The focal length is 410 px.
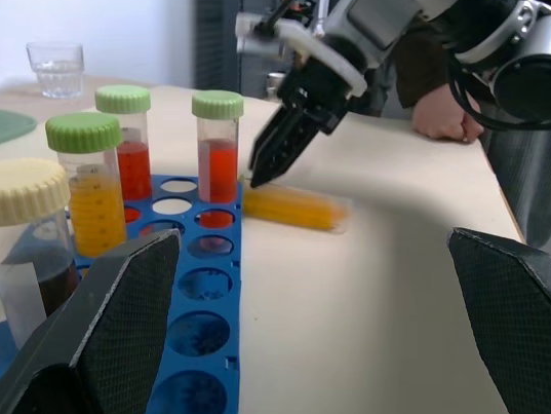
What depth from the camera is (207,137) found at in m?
0.275

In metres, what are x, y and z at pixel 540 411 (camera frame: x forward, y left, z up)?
(0.066, -0.044, -0.034)

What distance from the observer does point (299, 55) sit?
322 mm

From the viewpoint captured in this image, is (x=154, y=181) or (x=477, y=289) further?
(x=154, y=181)

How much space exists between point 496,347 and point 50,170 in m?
0.152

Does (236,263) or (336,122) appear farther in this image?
(336,122)

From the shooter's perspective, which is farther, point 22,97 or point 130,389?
point 22,97

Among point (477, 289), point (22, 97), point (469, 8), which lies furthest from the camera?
point (22, 97)

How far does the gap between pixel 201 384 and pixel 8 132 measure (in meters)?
0.491

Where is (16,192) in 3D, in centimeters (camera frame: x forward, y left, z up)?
(13.6, 8.7, 0.5)

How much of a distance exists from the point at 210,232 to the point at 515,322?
8.13 inches

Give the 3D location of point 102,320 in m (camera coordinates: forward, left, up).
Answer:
(0.063, 0.027, -0.018)

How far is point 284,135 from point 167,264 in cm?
26.3

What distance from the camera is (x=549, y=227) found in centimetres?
86.0

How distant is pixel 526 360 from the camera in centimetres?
6.9

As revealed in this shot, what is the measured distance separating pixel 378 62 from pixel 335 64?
0.039 m

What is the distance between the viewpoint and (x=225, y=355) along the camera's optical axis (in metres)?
0.169

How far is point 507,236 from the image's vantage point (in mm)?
368

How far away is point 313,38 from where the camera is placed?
308 mm

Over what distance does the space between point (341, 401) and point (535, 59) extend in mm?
270

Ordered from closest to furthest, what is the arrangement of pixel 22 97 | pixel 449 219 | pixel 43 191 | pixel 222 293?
pixel 43 191 < pixel 222 293 < pixel 449 219 < pixel 22 97

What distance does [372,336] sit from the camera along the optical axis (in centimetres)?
24.3

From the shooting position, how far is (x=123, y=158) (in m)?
0.280
